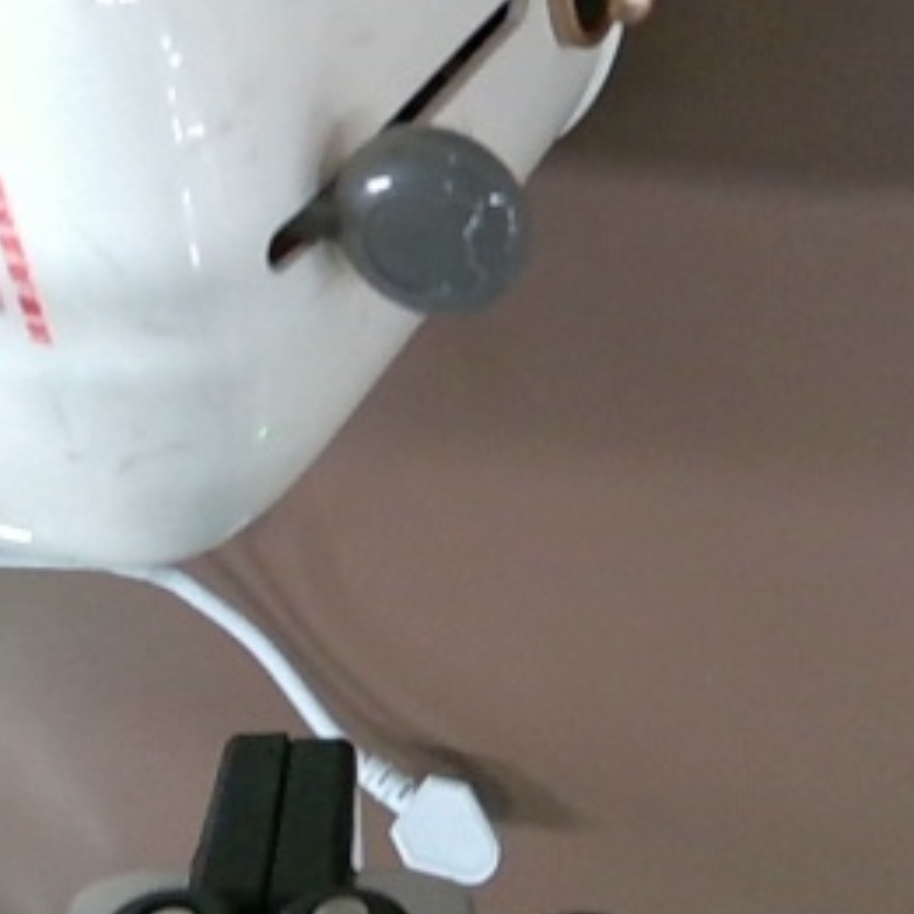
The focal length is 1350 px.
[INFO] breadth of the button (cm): 2
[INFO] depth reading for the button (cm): 15
